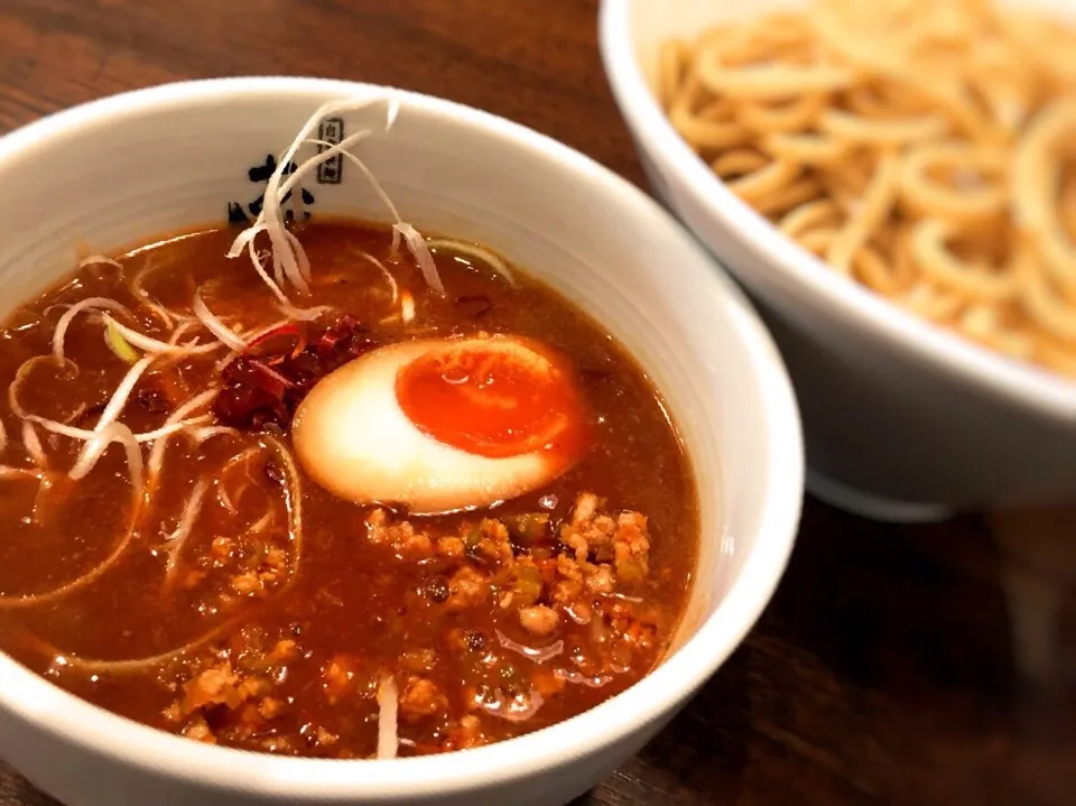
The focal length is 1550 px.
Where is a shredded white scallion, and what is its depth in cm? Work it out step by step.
Pixel: (281, 187)
Edges: (266, 284), (396, 98)
Apparent span = √((396 - 266)² + (284 - 98)²) = 227 px
Physical span ≈ 4.3 cm
Depth = focal length · physical span / apparent span = 1550 · 4.3 / 227 = 29.4 cm
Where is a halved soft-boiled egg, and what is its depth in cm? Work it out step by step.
Pixel: (443, 423)
Edges: (293, 438), (584, 409)
Apparent span = √((584 - 293)² + (438 - 409)²) = 292 px
Physical span ≈ 5.3 cm
Depth = focal length · physical span / apparent span = 1550 · 5.3 / 292 = 28.1 cm
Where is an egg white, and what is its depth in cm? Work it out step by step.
Pixel: (395, 447)
Edges: (300, 405), (520, 494)
Apparent span = √((520 - 300)² + (494 - 405)²) = 237 px
Physical span ≈ 4.2 cm
Depth = focal length · physical span / apparent span = 1550 · 4.2 / 237 = 27.5 cm
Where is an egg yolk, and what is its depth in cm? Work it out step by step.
Pixel: (494, 399)
Edges: (396, 381), (584, 415)
Apparent span = √((584 - 396)² + (415 - 381)²) = 191 px
Physical span ≈ 3.5 cm
Depth = focal length · physical span / apparent span = 1550 · 3.5 / 191 = 28.4 cm
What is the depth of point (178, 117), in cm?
28.3
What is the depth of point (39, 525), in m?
0.260
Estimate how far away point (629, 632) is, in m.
0.257
